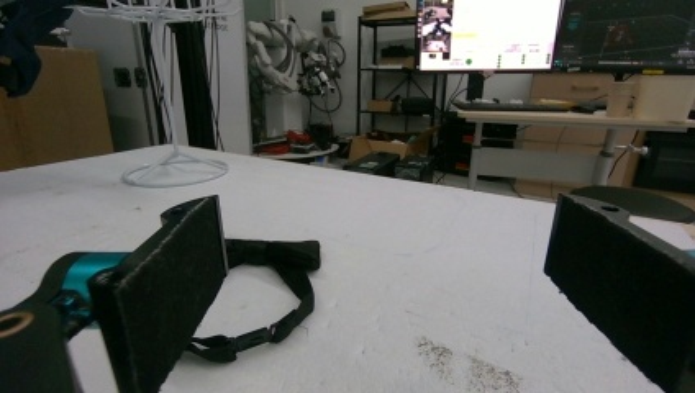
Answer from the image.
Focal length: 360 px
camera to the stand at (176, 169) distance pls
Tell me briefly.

0.52 m or so.

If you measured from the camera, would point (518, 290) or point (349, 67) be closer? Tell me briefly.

point (518, 290)

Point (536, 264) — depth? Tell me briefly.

0.26 m, roughly.

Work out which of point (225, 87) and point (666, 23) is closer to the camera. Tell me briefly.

Going with point (666, 23).

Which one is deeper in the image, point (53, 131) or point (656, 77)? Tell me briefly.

Point (53, 131) is the more distant one.

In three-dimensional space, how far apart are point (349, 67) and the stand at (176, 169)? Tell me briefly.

About 2.98 m, straight-line.

